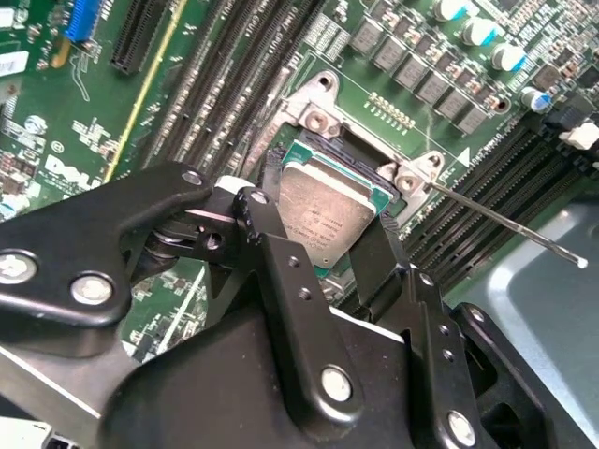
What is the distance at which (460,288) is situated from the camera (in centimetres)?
18.8

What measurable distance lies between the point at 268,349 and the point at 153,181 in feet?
0.178

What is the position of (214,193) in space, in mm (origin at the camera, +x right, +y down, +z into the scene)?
(-26, -9, 115)

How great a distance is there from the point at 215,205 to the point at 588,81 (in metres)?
0.144

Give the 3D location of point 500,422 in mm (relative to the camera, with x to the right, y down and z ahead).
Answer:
(51, 51, 93)

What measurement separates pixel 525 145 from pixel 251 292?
0.421ft

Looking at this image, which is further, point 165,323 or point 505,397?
point 165,323

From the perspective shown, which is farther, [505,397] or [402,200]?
[402,200]

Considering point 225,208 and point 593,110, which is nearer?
point 225,208

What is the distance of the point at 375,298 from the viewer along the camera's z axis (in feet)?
0.414

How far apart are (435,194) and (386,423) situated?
11.7 cm

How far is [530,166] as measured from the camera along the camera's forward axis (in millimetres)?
152

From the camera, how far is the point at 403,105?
0.145 m

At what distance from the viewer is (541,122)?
0.134 metres

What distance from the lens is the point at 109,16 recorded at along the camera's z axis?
135mm

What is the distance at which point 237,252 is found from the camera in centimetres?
11.0

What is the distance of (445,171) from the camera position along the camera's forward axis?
158 millimetres

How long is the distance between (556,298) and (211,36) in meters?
0.173

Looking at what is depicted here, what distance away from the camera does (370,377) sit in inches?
3.00

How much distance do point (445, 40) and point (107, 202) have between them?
0.124 meters

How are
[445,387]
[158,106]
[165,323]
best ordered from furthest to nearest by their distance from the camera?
[165,323] → [158,106] → [445,387]

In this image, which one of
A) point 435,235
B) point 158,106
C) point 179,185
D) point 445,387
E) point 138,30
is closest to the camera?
point 445,387

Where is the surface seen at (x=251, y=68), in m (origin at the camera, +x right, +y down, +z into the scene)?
(-0.018, -0.059, 0.140)
